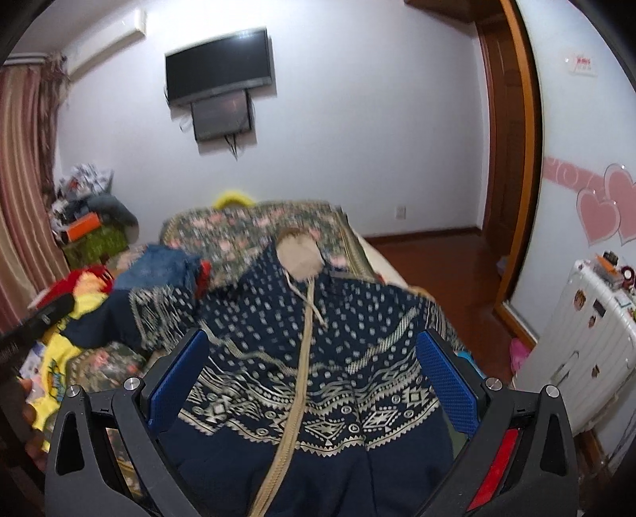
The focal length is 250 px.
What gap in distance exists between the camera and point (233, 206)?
164.5cm

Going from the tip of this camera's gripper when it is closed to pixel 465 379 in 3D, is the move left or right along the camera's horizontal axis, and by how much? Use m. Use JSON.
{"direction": "right", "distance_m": 0.053}

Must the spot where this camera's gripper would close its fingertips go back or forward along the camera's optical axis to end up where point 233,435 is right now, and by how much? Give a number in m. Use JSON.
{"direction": "forward", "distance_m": 0.055}

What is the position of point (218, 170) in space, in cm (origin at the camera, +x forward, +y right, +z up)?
(153.2, -63.6, 63.5)

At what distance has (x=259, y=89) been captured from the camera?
4.225 ft

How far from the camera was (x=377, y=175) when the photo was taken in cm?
164.4

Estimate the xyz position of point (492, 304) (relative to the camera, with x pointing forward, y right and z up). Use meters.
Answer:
(1.100, 1.035, -0.240)

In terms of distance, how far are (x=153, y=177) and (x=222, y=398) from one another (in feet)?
5.958

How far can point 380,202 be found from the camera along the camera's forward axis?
1748 millimetres

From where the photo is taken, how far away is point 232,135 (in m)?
1.426

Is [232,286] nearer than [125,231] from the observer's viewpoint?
Yes

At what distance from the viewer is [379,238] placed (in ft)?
6.117

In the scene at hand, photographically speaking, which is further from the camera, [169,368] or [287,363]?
[287,363]

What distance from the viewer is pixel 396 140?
1525 millimetres

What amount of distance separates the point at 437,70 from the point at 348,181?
1.200 m

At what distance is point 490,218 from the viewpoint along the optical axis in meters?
1.656

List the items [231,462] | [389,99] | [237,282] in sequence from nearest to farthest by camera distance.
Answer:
[231,462]
[237,282]
[389,99]

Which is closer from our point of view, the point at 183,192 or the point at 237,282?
the point at 237,282

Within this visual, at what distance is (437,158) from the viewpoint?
5.233ft

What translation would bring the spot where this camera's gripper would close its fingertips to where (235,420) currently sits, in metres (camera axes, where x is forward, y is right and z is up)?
(0.071, -0.076, -0.121)

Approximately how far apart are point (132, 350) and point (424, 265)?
64.93 inches

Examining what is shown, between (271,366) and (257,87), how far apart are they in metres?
1.635

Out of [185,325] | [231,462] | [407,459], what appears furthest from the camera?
[185,325]

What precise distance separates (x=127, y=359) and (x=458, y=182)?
226.5 cm

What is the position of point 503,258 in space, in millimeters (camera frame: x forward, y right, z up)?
(1260, 1279, 29)

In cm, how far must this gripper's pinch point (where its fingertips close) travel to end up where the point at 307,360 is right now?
25.7

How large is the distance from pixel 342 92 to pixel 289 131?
45.9 cm
